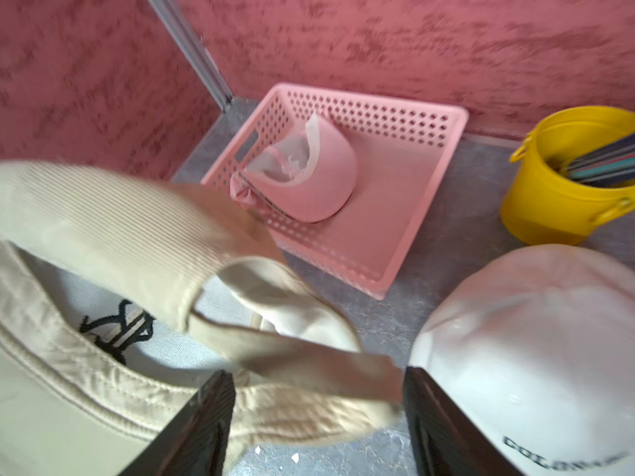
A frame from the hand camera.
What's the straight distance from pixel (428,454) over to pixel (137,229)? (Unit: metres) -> around 0.124 m
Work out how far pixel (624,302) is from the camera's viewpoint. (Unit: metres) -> around 0.192 m
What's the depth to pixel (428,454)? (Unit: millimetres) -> around 78 mm
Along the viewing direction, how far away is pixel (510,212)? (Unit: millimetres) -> around 331 mm
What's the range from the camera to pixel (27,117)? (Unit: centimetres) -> around 44.2 cm
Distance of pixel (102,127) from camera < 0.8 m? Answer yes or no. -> yes
